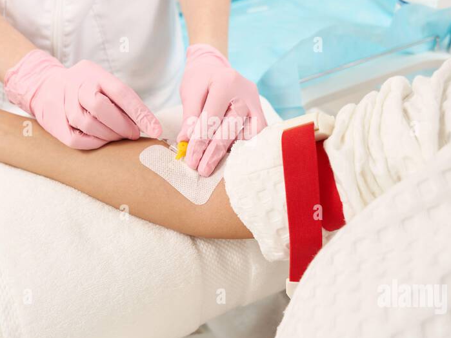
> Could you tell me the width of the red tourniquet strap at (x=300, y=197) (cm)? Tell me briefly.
Approximately 2.9 cm.
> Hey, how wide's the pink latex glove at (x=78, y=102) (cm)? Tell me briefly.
About 9.0 cm.
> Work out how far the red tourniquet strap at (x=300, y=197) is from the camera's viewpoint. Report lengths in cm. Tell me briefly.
Maybe 56.9 cm.
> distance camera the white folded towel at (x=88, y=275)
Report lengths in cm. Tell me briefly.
Depth: 58.7 cm.
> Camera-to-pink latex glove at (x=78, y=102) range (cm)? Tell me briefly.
Somewhere near 67.1 cm.
